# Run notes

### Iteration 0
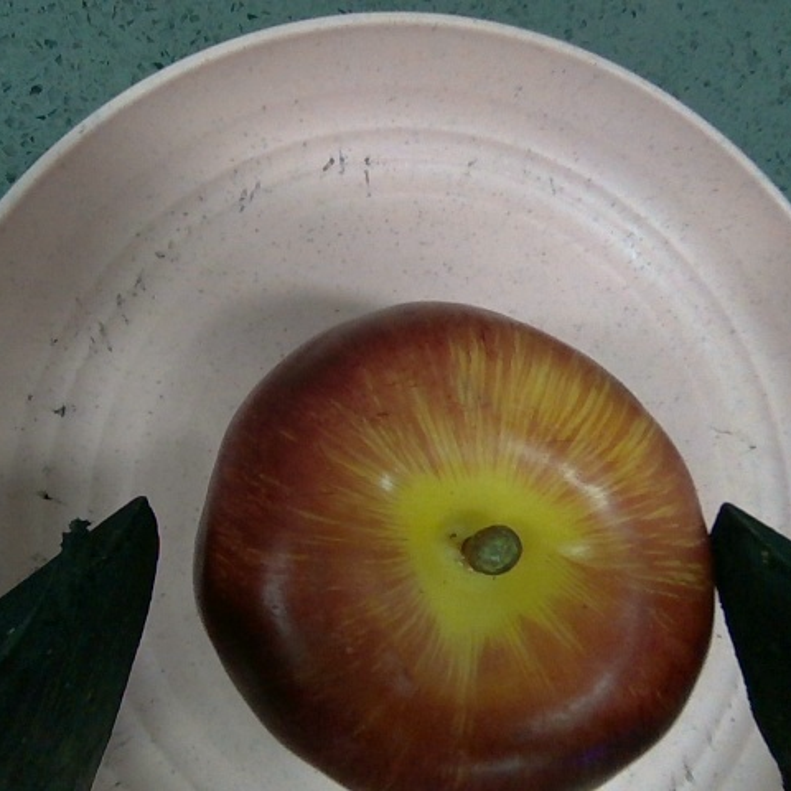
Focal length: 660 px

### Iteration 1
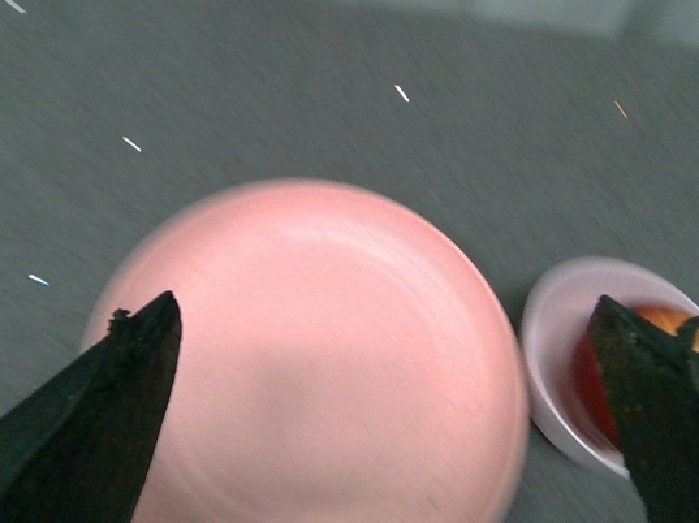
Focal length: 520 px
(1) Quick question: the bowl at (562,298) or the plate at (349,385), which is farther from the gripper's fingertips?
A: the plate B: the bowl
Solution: B
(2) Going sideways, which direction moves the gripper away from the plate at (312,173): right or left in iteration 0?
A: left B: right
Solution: B
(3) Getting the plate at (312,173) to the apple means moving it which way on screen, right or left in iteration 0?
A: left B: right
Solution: B
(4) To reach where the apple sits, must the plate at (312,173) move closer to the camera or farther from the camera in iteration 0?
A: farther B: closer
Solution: B
